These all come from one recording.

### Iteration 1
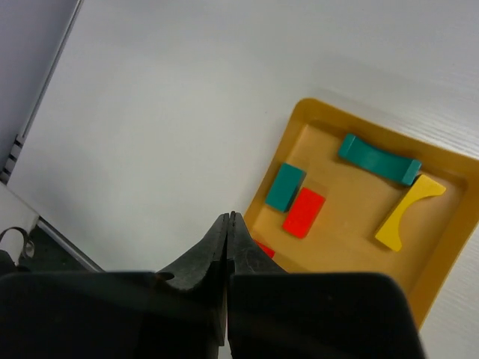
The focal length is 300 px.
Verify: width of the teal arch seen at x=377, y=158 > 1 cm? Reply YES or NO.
YES


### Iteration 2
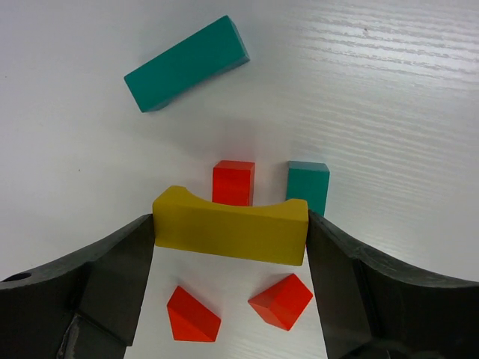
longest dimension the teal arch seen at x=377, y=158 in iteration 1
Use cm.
7.6

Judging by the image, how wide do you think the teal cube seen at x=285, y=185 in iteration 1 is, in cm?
2.8

